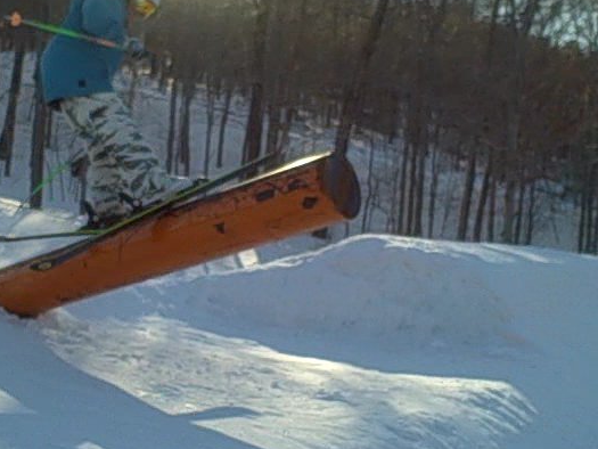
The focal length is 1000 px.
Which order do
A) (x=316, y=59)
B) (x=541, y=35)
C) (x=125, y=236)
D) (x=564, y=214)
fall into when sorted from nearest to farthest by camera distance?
(x=125, y=236)
(x=541, y=35)
(x=316, y=59)
(x=564, y=214)

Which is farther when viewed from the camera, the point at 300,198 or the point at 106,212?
the point at 106,212

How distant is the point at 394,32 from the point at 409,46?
1.02 meters

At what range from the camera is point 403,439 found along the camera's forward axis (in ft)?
16.7

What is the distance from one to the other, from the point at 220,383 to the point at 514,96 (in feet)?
75.2

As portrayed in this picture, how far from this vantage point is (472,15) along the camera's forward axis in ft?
113

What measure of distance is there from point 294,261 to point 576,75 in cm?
2923

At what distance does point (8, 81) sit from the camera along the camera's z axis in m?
47.4

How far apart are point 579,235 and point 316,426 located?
37264mm

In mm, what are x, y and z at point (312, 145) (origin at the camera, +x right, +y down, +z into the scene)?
(527, -3052, 38620)

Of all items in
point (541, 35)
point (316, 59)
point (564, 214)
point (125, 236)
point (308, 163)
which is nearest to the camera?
point (308, 163)

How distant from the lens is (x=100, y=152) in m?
6.34

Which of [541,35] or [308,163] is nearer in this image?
[308,163]

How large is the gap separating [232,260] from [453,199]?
32981 millimetres

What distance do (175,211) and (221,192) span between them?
1.27ft

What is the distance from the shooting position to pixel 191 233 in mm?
5551

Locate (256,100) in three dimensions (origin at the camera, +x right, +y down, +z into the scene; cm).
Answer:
(-106, -311, 2519)

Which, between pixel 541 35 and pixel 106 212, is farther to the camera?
pixel 541 35

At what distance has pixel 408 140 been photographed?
3616 centimetres

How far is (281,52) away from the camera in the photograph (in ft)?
102

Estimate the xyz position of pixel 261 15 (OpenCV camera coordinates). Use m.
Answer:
(-0.91, -5.08, 24.37)

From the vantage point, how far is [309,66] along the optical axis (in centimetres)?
3712

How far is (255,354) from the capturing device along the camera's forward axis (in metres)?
6.85
